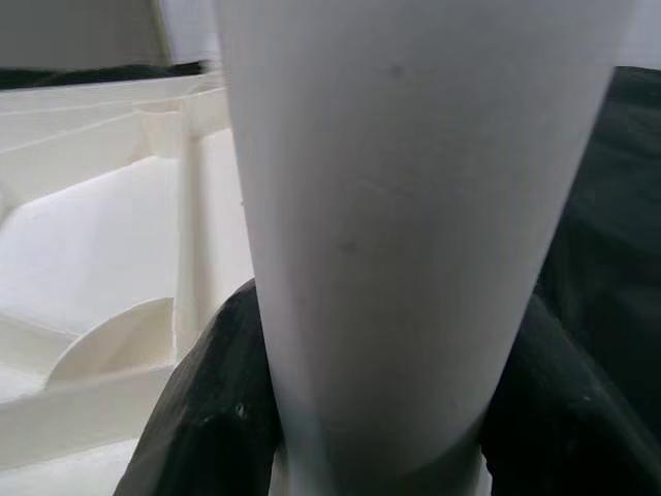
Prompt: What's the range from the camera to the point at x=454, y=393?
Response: 0.054 m

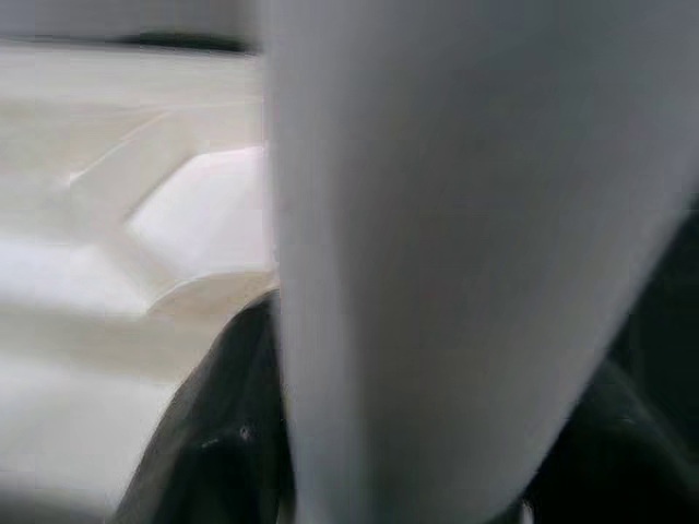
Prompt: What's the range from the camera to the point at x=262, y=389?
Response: 0.059 m

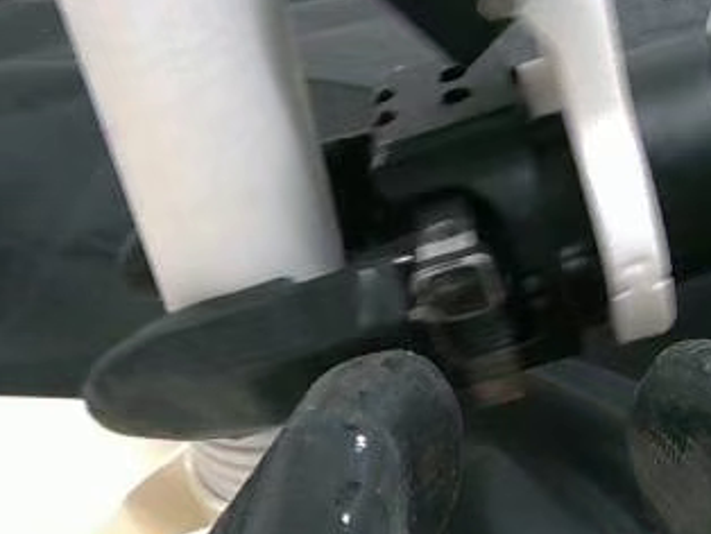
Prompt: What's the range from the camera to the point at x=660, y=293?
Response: 0.151 m

